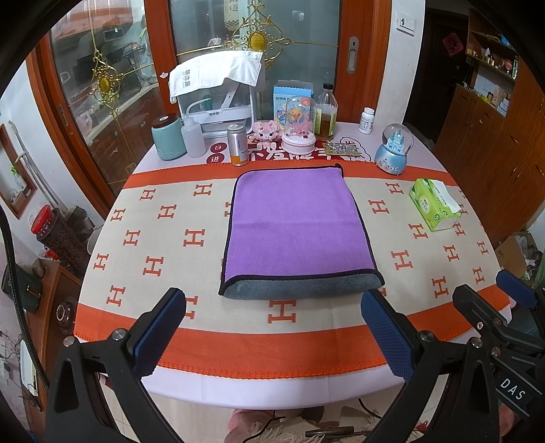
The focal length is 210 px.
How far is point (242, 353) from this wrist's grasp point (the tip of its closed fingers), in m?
0.233

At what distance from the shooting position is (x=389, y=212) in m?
0.460

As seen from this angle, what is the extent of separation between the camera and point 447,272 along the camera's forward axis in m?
0.354

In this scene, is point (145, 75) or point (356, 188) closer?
point (356, 188)

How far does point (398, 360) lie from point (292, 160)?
576 millimetres

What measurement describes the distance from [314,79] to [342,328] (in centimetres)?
83.5

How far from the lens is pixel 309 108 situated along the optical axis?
577 millimetres

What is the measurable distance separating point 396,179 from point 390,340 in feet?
1.960

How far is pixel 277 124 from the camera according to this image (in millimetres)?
581

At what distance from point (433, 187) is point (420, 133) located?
305.4cm

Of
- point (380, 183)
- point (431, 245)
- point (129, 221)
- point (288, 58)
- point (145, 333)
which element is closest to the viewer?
point (145, 333)

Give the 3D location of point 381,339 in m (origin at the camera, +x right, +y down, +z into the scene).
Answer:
(0.055, 0.054, 0.083)

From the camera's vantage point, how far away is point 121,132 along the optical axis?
0.786 m

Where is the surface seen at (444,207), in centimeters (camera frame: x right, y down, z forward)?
(43.1, -5.9, 38.8)

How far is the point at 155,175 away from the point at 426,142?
3.229m

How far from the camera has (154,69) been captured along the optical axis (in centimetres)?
57.9

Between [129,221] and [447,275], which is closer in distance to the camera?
[447,275]

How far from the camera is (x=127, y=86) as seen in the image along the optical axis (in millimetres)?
604

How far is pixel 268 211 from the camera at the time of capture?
457mm

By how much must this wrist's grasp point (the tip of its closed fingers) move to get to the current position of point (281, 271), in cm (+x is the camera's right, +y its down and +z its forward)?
(1.9, 3.7, 24.5)

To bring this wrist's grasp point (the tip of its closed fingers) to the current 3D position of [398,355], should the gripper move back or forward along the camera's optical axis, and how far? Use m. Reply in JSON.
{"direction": "back", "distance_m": 0.065}

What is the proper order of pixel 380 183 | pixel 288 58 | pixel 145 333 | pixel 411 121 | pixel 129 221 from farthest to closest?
pixel 411 121 → pixel 288 58 → pixel 380 183 → pixel 129 221 → pixel 145 333

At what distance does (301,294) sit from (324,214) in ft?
0.641

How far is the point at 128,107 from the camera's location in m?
0.698

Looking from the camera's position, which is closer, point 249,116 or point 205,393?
point 205,393

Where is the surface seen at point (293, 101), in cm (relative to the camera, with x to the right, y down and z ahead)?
(6.8, -40.9, 56.7)

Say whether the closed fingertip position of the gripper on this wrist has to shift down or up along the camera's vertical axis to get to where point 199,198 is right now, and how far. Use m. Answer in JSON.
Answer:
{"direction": "up", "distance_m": 0.116}
